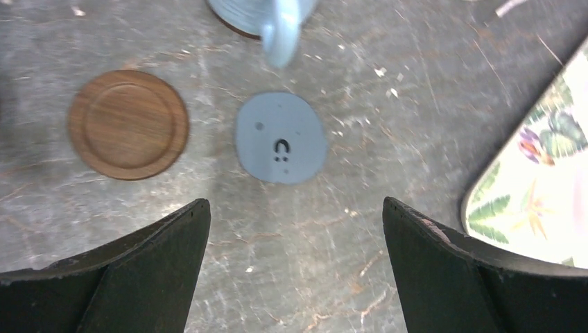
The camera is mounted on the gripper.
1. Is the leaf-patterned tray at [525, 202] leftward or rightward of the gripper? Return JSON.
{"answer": "right"}
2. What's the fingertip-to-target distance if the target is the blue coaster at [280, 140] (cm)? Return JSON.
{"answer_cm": 13}
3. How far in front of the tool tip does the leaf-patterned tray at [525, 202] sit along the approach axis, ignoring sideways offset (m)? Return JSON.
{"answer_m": 0.10}
